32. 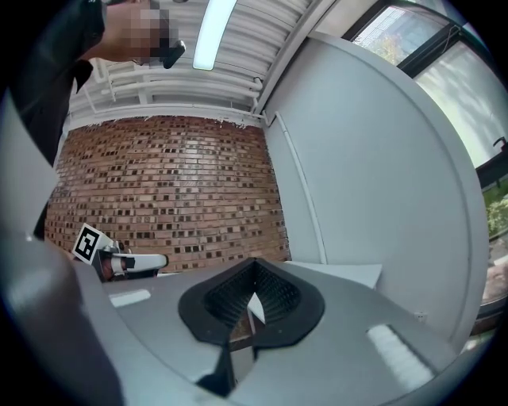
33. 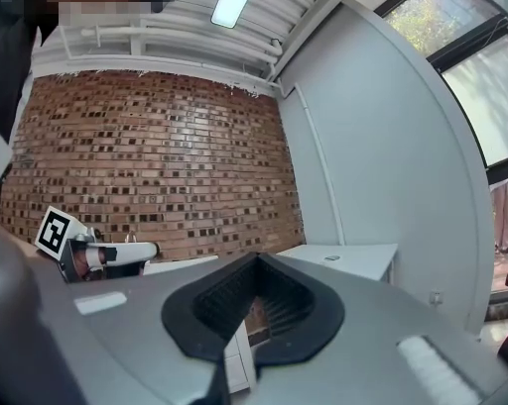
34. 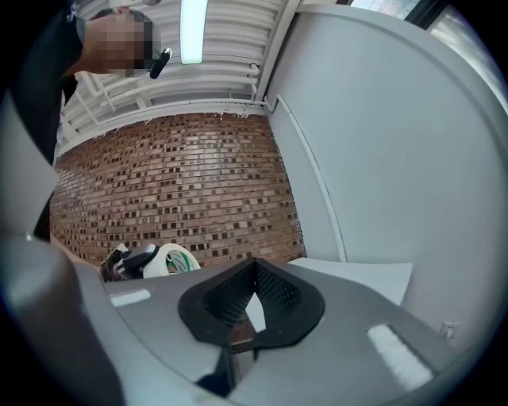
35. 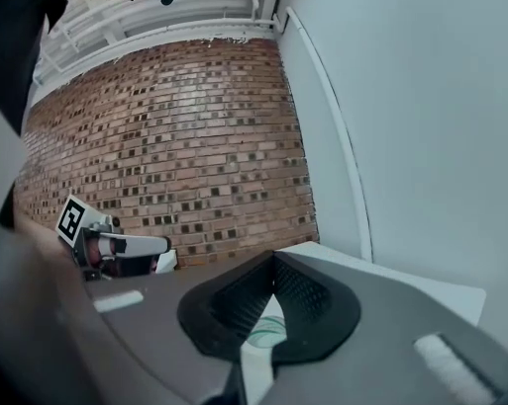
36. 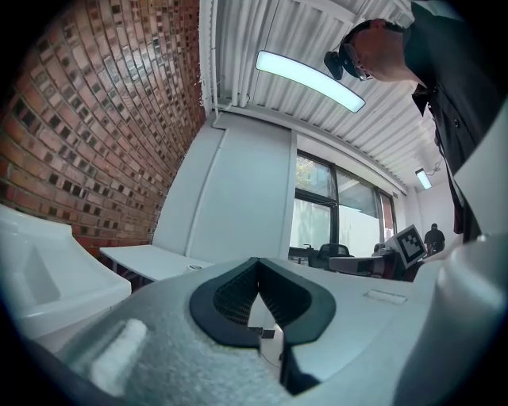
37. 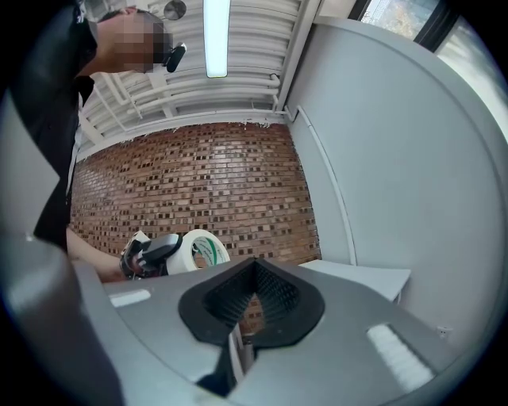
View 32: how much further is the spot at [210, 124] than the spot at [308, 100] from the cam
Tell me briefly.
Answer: Roughly 0.45m.
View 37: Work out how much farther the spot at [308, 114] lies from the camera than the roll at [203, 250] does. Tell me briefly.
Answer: 0.80m behind.
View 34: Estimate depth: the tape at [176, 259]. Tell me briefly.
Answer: Roughly 0.21m from the viewpoint.
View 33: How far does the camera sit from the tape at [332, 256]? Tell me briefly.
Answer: Around 0.71m.
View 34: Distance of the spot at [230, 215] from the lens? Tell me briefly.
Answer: It's 0.93m away.
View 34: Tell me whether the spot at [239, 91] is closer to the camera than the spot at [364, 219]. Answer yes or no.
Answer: No.
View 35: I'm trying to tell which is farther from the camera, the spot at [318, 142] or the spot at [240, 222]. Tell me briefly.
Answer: The more distant is the spot at [240, 222].
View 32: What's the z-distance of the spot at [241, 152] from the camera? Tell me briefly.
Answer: I'd say 1.30m.
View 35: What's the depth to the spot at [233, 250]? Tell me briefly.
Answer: Roughly 0.83m from the viewpoint.
